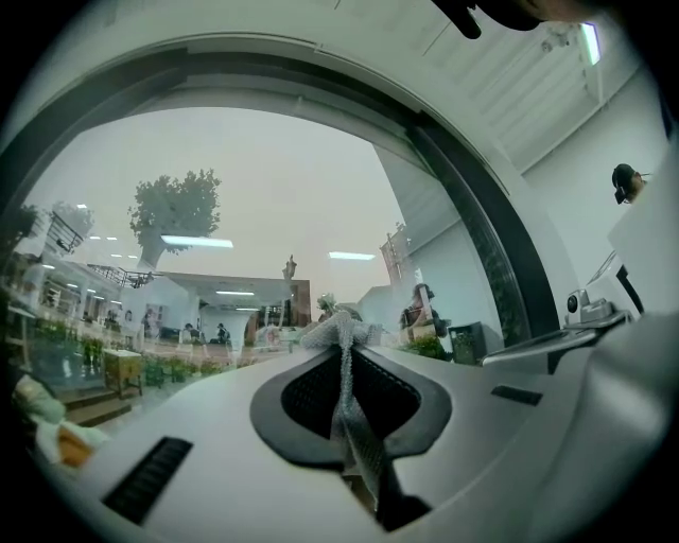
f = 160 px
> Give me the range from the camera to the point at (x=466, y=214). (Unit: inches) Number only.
25.3
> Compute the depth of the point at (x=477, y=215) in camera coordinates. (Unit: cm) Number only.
58.6
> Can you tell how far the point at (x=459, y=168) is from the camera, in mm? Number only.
643
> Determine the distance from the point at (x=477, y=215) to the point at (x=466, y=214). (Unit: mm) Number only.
63
